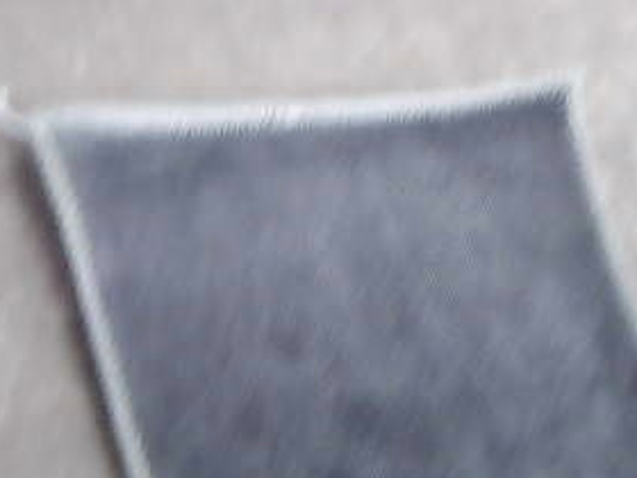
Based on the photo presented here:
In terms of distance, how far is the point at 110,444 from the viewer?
0.287 metres

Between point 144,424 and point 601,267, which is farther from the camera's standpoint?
point 601,267

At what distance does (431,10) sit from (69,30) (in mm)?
175

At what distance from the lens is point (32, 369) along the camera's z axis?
0.287 meters

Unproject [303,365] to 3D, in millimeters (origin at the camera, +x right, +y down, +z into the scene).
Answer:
(-5, 41, 335)

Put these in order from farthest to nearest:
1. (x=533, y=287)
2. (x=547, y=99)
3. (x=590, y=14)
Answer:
1. (x=590, y=14)
2. (x=547, y=99)
3. (x=533, y=287)

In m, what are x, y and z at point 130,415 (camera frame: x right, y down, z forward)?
(-0.055, 0.051, 0.295)

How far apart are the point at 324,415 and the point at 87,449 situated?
0.081m

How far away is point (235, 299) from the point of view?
13.18 inches

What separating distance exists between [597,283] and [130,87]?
0.680 feet

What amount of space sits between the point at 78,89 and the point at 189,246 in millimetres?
64

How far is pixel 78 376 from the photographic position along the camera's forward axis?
29.3 cm

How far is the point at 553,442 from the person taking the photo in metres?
0.375

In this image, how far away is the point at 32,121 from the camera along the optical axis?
0.328 m

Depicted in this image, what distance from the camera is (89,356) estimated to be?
0.977 ft

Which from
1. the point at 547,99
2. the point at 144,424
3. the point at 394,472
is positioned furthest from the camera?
the point at 547,99

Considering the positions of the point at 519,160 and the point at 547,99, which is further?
the point at 547,99

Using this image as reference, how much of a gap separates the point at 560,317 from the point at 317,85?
13.2 centimetres

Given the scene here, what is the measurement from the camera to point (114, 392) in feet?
0.971

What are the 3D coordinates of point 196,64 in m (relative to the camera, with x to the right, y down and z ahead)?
(-0.044, -0.062, 0.379)

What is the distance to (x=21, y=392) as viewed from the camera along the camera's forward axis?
0.282 m

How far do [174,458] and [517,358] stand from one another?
5.93 inches

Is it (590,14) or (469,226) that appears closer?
(469,226)
